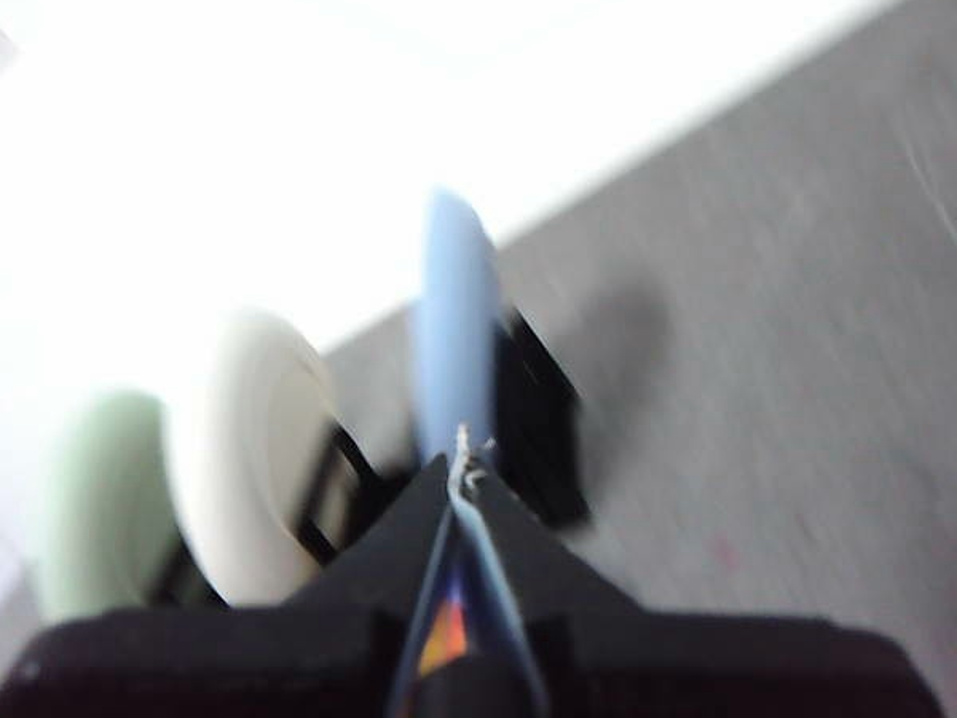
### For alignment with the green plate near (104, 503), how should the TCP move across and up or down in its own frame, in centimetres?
The gripper should go 23.3 centimetres to the left and 20.5 centimetres down.

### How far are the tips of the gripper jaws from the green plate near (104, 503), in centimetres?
The gap is 42.5 centimetres.

